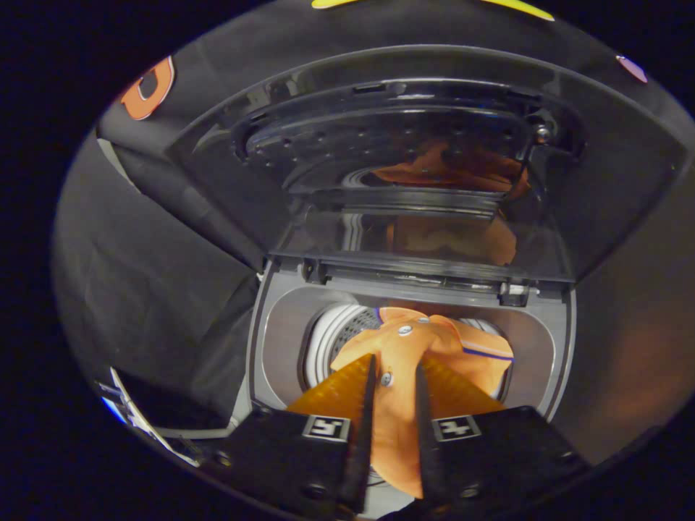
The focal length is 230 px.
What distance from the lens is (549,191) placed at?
91 millimetres

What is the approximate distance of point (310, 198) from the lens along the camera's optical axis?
0.546 feet

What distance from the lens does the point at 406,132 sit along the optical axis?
0.307ft

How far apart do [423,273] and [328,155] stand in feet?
0.515

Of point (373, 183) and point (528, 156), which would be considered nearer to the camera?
point (528, 156)

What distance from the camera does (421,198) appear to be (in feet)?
0.441

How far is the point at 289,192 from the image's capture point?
166 mm

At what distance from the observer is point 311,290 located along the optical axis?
280 millimetres

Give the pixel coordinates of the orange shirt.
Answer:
(404, 362)

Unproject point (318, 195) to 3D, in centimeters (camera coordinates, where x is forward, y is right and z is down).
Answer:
(16.0, -2.3, -5.3)

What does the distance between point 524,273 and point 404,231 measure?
12.2cm

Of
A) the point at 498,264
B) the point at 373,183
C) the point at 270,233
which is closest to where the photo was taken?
the point at 373,183

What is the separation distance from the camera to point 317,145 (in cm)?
11.7

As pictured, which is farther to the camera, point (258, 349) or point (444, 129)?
point (258, 349)

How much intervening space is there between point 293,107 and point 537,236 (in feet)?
0.606

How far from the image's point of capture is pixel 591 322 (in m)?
0.121

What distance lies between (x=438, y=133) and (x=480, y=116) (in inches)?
0.91

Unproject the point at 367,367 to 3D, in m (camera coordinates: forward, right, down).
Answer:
(0.120, 0.008, 0.070)
